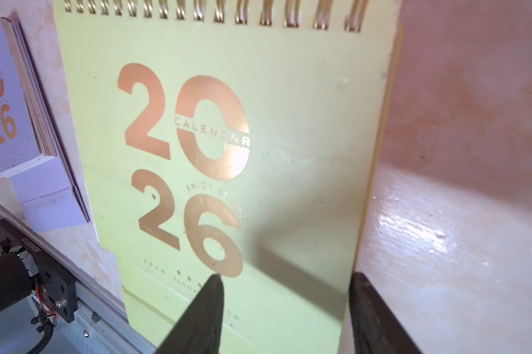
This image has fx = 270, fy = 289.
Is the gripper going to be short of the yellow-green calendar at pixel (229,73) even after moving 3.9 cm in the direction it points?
no
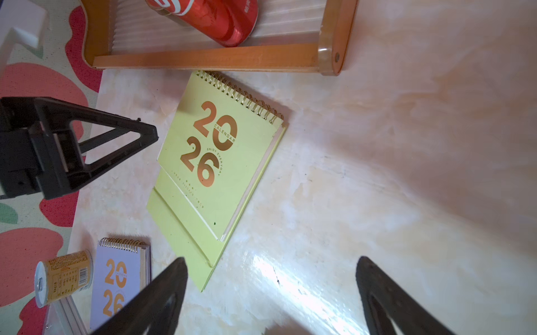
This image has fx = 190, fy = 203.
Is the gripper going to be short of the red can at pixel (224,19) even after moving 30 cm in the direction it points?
no
